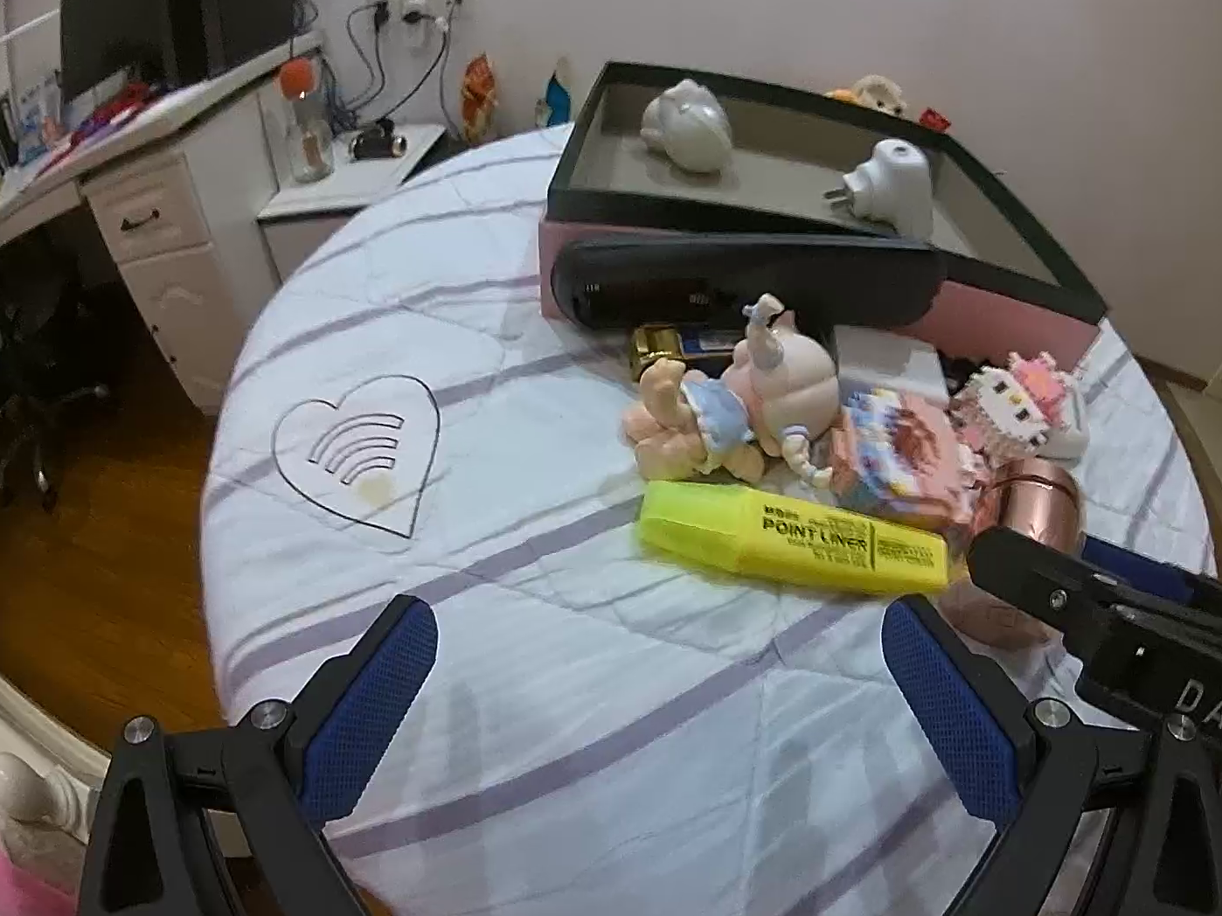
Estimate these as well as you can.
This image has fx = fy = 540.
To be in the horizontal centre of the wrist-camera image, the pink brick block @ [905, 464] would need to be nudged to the left.
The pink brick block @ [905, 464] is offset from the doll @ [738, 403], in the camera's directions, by 5.6cm to the right, 2.0cm down and 0.8cm back.
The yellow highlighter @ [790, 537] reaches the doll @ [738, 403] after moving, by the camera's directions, 1.3cm to the left, 4.0cm up and 2.1cm forward.
